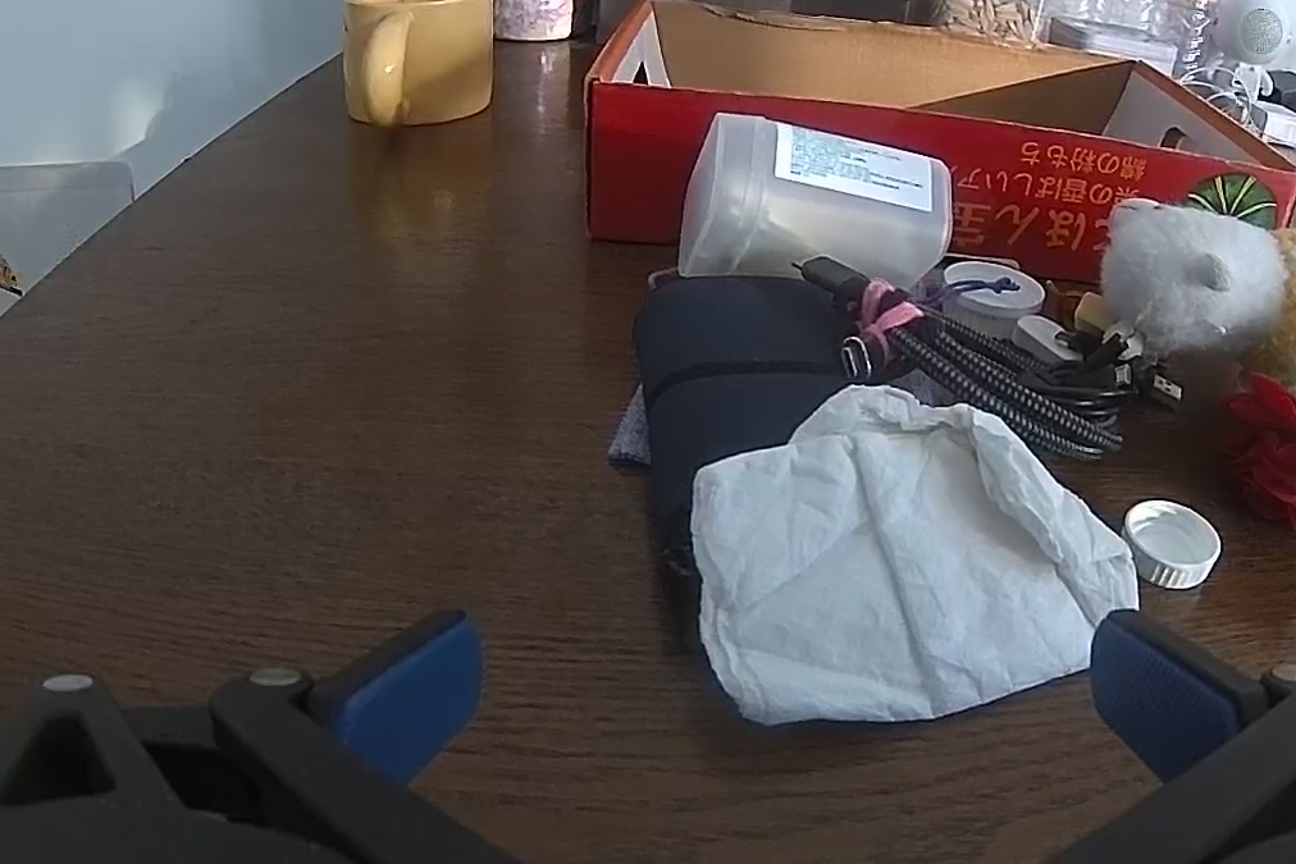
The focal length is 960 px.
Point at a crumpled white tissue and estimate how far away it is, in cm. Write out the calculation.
Pixel: (898, 554)
Edge pixels: (902, 392), (927, 720)
Size in the image = sqrt((927 - 902)^2 + (720 - 392)^2) = 329 px
Physical size: about 7.8 cm
Distance = focal length * physical size / size in the image = 960 * 7.8 / 329 = 22.8 cm
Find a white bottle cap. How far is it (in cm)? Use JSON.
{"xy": [1173, 544], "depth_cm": 25.3}
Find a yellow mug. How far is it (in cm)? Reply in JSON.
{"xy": [418, 49], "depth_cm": 49.2}
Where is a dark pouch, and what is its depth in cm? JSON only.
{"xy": [731, 388], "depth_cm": 25.7}
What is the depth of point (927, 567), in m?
0.21
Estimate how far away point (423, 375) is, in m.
0.30
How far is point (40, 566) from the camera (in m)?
0.20
